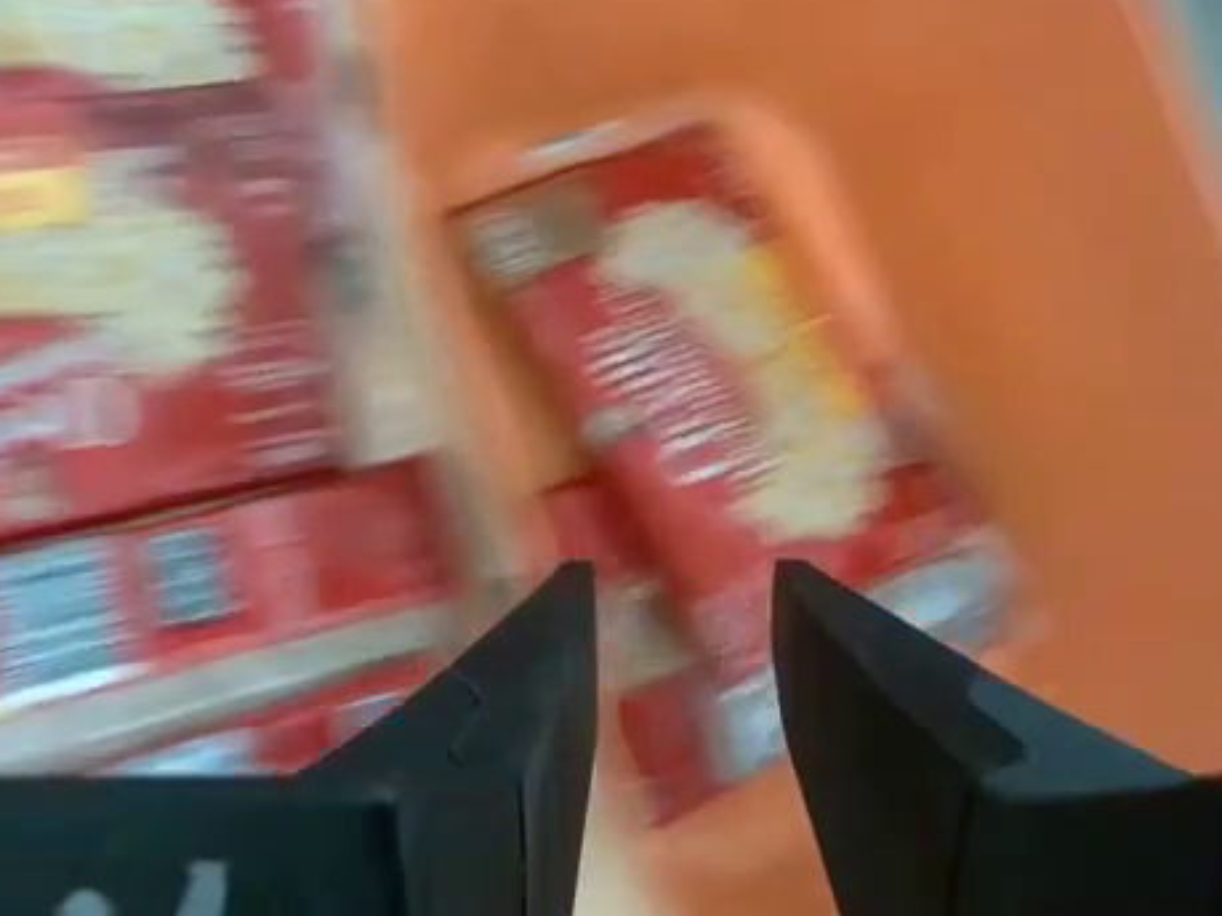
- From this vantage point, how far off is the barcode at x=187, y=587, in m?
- 0.226 metres.
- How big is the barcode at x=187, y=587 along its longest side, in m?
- 0.025 metres end to end.
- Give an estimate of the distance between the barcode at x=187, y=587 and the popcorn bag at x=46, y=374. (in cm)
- Somewhere around 7.0 centimetres.
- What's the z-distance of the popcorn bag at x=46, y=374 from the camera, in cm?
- I'd say 23.1 centimetres.
